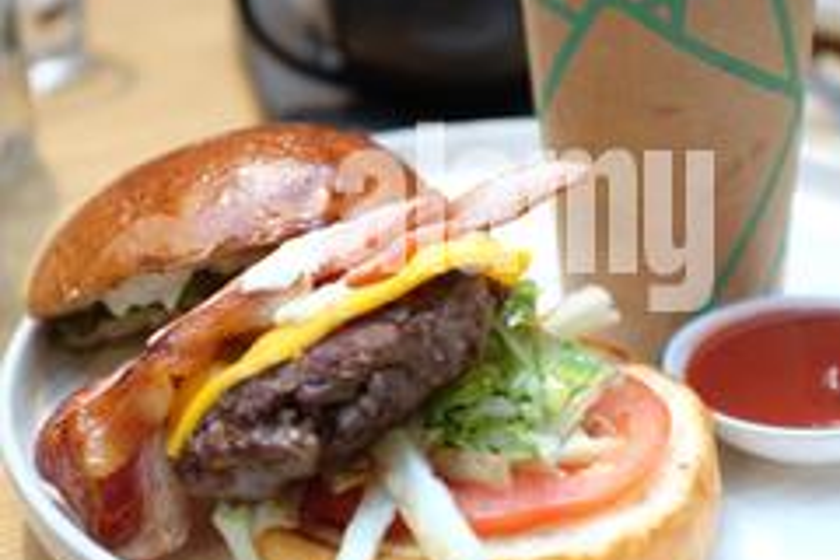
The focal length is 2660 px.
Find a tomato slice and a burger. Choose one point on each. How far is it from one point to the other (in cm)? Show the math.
Tomato slice: at (547, 484), depth ≈ 59.5 cm
Burger: at (404, 435), depth ≈ 59.5 cm
Offset in the image plane ≈ 3.4 cm
Depth offset = 59.5 - 59.5 = 0.0 cm
Straight-line distance = √(offset in the image plane² + depth offset²) = √(3.4² + 0.0²) = 3.4 cm
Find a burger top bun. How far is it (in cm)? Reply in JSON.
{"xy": [211, 208], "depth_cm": 65.4}
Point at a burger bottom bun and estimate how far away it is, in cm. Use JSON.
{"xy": [547, 558], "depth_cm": 56.5}
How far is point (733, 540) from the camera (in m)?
0.608
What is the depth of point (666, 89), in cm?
67.0
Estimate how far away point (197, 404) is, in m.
0.590
